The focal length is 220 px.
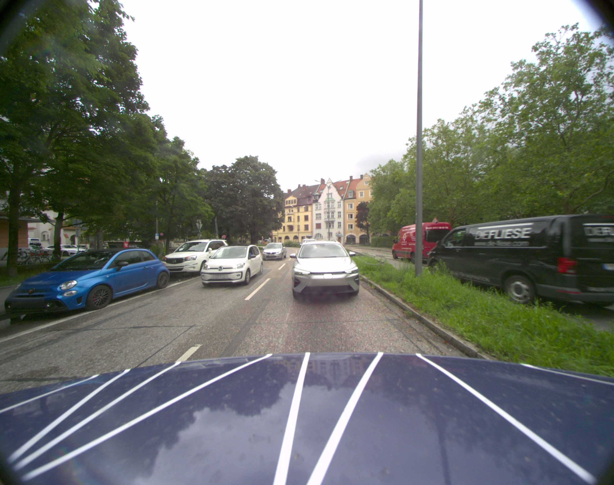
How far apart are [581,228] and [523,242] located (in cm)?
94

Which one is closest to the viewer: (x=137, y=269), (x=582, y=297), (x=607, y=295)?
(x=607, y=295)

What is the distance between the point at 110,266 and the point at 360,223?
6360 centimetres

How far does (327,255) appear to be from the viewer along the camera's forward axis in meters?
7.30

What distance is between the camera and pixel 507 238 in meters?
5.11

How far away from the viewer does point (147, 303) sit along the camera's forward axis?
631 cm

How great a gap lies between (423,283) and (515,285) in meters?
1.81

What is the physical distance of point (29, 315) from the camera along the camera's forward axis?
4.53 meters

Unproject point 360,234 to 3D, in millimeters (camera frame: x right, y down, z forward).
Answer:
(17516, -3523, 72317)

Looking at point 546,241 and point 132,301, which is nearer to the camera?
point 546,241

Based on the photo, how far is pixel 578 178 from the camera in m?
12.4

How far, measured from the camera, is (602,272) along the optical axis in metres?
3.37

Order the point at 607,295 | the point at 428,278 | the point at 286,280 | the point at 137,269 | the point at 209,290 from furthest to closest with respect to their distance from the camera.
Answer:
the point at 286,280
the point at 209,290
the point at 137,269
the point at 428,278
the point at 607,295

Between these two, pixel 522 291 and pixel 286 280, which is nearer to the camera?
pixel 522 291

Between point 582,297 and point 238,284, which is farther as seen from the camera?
point 238,284

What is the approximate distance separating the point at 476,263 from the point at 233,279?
7.24 m

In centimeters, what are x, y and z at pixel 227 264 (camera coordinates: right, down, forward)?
(-287, 70, 768)

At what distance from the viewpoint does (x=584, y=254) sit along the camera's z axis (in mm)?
3643

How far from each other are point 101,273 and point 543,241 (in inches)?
395

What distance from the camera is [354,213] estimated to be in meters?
73.0

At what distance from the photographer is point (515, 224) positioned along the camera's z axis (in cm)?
4729

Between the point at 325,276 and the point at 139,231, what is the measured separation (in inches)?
1736

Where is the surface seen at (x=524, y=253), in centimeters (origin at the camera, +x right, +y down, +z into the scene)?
(462, 18, 461)
